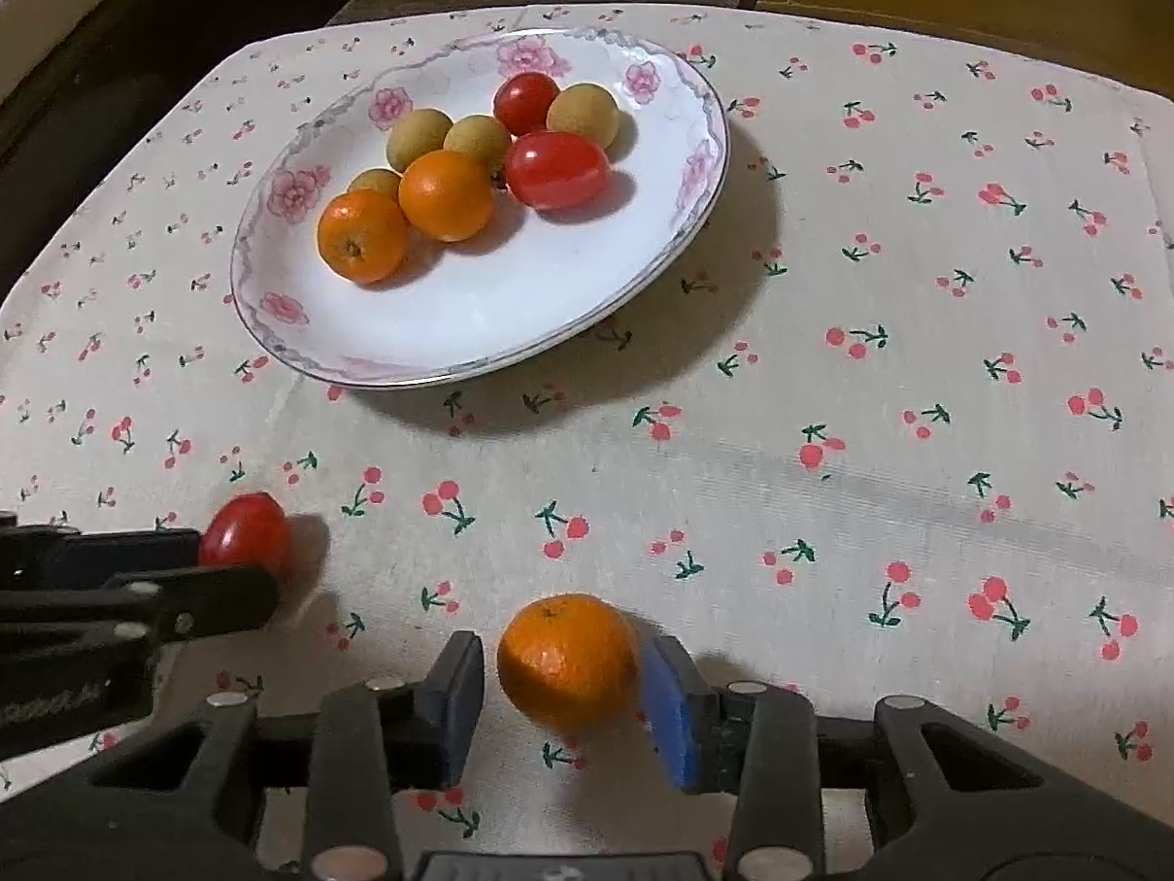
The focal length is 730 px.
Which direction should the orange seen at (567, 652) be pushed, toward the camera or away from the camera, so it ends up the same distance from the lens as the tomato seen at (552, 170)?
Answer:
away from the camera
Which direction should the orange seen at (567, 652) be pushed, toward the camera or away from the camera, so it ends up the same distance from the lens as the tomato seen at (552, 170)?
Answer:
away from the camera
